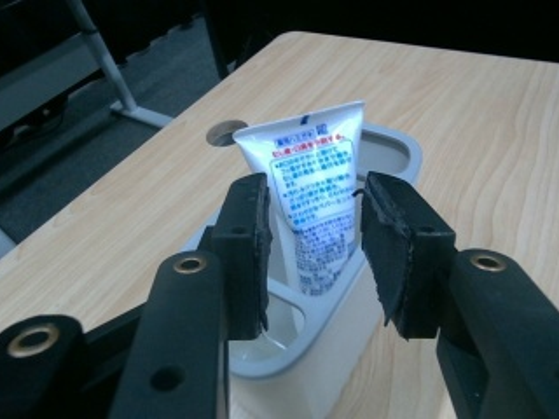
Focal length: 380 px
Estimate depth: the grey caddy at column 399, row 151. Round it.
about 21 cm
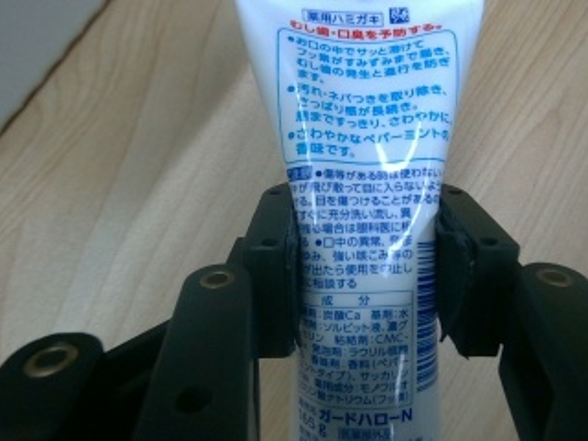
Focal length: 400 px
Estimate depth: the tabletop at column 587, row 129. Round it.
about 13 cm
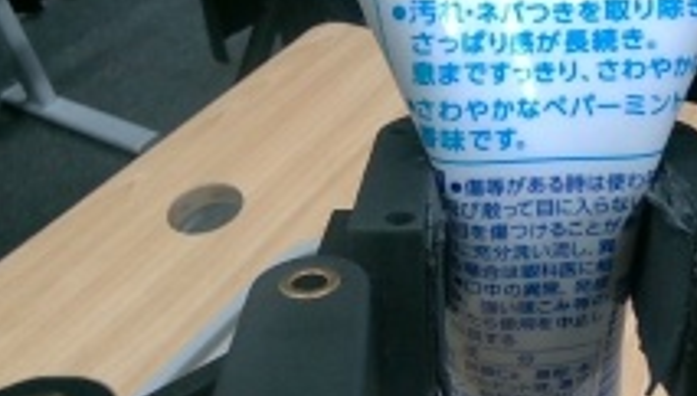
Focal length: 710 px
Estimate depth: the white toothpaste tube at column 541, row 34. Round it.
about 8 cm
